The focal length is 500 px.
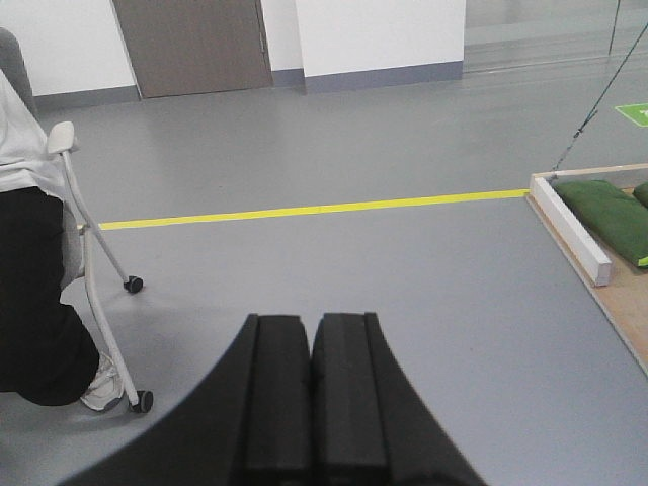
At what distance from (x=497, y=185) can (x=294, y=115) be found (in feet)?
4.297

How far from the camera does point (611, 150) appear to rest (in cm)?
207.7

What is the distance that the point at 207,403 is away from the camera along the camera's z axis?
0.304ft

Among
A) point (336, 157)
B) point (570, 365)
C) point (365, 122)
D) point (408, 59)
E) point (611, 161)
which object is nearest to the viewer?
point (570, 365)

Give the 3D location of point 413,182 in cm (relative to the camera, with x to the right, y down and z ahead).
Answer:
(40.7, -14.8, 202.4)

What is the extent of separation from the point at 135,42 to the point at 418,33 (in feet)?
5.934

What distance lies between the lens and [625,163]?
6.484 ft

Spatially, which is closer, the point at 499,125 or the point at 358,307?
the point at 358,307

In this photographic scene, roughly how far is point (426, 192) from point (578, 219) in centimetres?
53.6

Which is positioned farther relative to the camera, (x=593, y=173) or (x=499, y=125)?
(x=499, y=125)

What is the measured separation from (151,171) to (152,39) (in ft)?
4.235

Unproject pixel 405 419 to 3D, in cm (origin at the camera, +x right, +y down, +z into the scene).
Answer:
(1.7, 3.6, 9.2)

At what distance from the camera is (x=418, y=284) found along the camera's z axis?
1.491 m

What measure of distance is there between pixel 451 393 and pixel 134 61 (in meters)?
3.039

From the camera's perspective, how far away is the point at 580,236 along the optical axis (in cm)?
144.3

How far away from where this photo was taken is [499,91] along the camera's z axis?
277.4 centimetres

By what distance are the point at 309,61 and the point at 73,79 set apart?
164.5 cm

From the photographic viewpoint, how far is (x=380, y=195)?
6.456ft

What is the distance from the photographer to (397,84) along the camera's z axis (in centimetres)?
309.9

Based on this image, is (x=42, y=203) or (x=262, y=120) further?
(x=262, y=120)

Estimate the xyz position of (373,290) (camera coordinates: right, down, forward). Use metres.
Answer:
(0.180, 0.211, 1.493)

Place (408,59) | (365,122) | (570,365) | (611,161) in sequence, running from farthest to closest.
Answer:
(408,59), (365,122), (611,161), (570,365)

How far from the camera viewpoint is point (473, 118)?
2.495 metres
